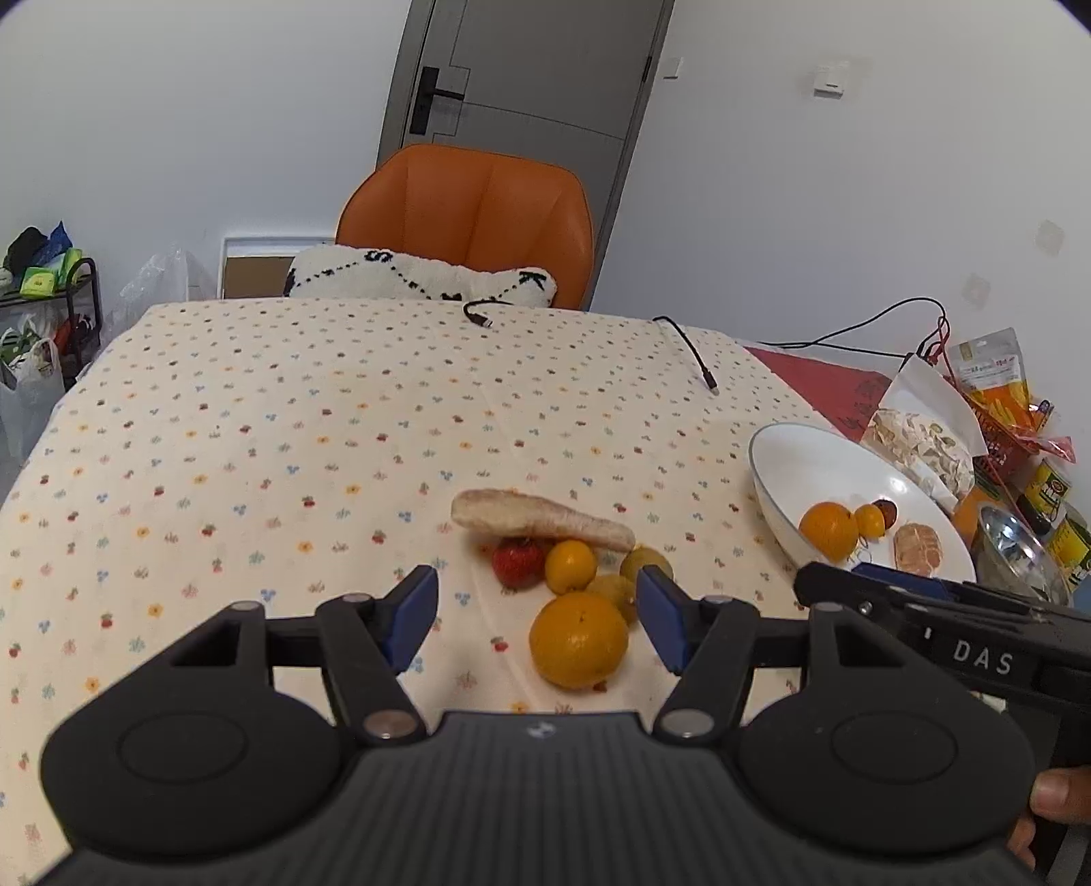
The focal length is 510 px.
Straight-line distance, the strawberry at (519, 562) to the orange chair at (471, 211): 85 centimetres.
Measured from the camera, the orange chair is 89 centimetres away.
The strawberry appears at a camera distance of 23 centimetres.
